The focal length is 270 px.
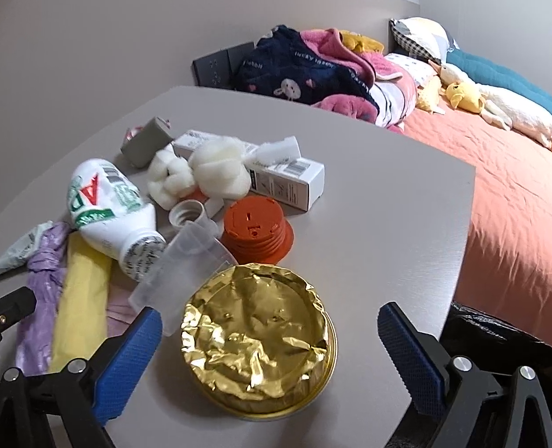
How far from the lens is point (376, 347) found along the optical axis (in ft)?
0.426

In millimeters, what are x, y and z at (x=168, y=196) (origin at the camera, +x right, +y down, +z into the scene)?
(-74, -19, 178)

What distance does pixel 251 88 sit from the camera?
19.05 inches

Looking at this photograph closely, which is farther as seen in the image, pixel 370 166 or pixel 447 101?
pixel 447 101

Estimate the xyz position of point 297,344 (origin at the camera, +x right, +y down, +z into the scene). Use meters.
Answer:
(0.009, 0.051, 0.106)

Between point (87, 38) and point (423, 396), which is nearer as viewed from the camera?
point (423, 396)

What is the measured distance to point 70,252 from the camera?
0.166 meters

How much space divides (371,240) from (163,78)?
45.2 cm

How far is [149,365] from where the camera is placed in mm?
128

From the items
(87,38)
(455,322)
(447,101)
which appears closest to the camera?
(455,322)

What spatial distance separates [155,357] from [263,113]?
0.288m

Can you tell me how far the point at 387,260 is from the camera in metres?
0.167

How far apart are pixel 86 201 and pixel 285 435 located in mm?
203

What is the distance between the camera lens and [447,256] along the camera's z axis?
0.164 meters

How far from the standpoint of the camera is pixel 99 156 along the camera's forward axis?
296mm

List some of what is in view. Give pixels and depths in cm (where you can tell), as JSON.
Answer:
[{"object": "yellow packet", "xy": [80, 302], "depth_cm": 12.5}, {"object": "gold foil tin", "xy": [261, 339], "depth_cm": 11.0}, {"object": "bed", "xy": [531, 209]}, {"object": "clear cup", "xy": [183, 271]}]

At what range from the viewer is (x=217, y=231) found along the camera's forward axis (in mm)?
191

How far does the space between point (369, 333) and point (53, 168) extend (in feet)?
1.467
